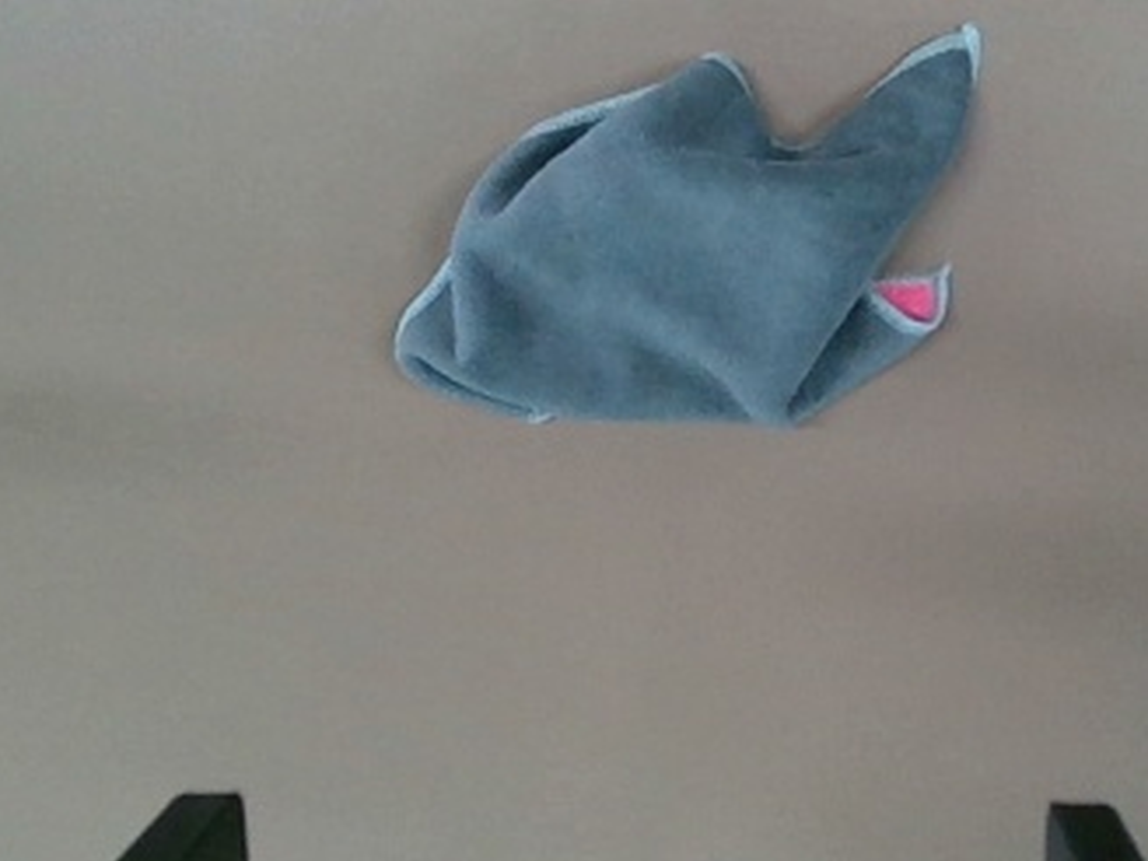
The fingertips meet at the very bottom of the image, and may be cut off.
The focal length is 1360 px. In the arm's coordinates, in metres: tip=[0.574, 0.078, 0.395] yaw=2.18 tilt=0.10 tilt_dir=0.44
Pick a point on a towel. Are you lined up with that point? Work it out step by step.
Towel: pixel (659, 260)
Where the gripper would land: (729, 280)
Offset right in the picture ~ -0.027 m
Offset up in the picture ~ 0.008 m
Picture right, in the arm's axes = (cos(yaw), sin(yaw)) = (cos(2.18), sin(2.18)) = (-0.572, 0.820)
Picture up, in the arm's axes = (-sin(yaw), cos(yaw)) = (-0.820, -0.572)
Move = offset right * picture right + offset up * picture up = -0.027 * (-0.572, 0.820) + 0.008 * (-0.820, -0.572) = (0.009, -0.027) m
New position = tip + move = (0.574, 0.078) + (0.009, -0.027) = (0.583, 0.051) m
Distance to move = sqrt(0.009**2 + (-0.027)**2) = 0.028 m
Lined up (within 0.02 m)? 0.028 >= 0.02, so no
